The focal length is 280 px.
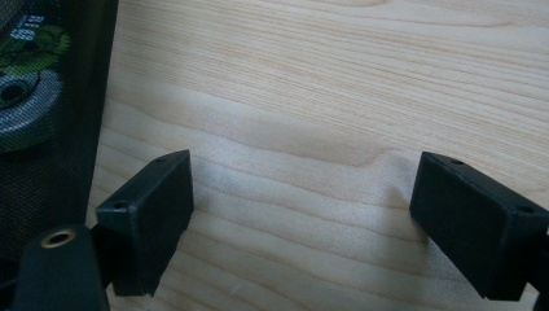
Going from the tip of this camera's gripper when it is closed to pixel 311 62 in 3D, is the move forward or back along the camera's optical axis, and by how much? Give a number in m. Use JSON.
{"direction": "forward", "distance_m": 0.022}

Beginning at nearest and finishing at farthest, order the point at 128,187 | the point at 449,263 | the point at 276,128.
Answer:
the point at 128,187, the point at 449,263, the point at 276,128

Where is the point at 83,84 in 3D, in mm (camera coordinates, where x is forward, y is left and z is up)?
(118, 81, 30)

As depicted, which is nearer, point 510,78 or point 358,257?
point 358,257

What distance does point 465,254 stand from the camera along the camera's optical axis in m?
0.069

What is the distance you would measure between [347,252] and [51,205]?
96 millimetres

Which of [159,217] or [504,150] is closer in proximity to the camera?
[159,217]

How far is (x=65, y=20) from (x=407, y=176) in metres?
0.156

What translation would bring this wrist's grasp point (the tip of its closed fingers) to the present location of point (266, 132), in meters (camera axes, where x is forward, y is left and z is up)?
(0.004, 0.012, 0.016)

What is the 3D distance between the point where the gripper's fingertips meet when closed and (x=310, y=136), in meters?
0.016

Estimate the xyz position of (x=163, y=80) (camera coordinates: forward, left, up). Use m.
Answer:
(0.130, 0.051, 0.034)

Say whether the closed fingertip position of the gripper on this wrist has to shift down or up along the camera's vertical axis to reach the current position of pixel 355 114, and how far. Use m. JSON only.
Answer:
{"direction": "up", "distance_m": 0.024}

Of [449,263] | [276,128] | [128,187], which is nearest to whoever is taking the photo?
[128,187]

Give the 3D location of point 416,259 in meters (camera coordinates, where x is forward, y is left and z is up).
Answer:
(0.094, -0.048, -0.035)

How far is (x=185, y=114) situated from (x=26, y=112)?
5.7cm

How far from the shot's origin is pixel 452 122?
0.390 ft

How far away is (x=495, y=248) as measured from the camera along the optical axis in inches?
2.41

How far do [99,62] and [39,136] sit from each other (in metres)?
0.045

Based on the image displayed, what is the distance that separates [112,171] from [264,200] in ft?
0.200

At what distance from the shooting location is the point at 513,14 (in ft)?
0.495

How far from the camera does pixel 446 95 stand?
12.6cm

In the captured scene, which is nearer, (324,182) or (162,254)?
(162,254)

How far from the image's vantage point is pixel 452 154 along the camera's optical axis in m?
0.112

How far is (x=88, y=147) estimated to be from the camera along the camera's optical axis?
0.367ft

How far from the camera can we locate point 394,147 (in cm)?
11.3

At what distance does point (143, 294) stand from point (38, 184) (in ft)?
0.209

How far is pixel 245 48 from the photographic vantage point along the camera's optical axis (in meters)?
0.140
